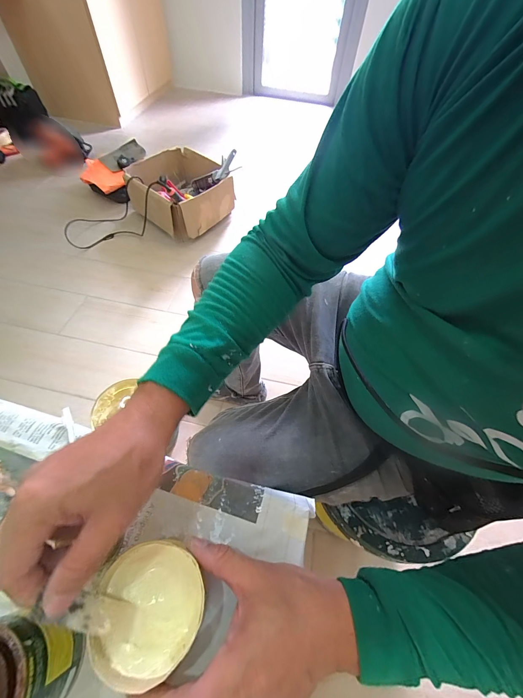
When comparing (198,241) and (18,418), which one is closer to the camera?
(18,418)

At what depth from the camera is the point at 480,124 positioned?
6.15 inches

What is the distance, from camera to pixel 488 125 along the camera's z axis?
154 millimetres

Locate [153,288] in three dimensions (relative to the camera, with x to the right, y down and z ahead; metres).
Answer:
(-0.439, -0.248, 1.143)

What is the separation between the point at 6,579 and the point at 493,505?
0.502 m

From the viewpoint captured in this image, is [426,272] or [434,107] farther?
[426,272]

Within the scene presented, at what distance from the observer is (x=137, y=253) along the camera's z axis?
1.209 metres

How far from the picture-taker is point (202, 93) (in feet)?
6.897

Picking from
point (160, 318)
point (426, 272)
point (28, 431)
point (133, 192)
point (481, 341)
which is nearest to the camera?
point (481, 341)

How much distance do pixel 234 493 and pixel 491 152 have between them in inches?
13.24

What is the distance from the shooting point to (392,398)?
321mm

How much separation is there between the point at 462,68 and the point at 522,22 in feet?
0.081

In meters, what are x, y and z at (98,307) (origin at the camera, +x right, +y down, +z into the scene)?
(-0.619, -0.158, 1.066)

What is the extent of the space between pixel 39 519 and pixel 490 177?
0.345 meters

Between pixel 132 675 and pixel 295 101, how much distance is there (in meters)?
2.878

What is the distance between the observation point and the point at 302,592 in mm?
223

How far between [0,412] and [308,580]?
37.0 cm

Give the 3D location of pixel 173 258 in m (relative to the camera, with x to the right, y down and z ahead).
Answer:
(-0.378, -0.389, 1.211)

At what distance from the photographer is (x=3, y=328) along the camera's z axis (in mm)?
956

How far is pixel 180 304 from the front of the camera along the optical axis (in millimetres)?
1094

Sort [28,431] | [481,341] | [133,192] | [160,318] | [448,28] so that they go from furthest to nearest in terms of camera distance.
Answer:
[133,192] → [160,318] → [28,431] → [481,341] → [448,28]

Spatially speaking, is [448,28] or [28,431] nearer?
[448,28]

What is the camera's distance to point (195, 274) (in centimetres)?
52.3
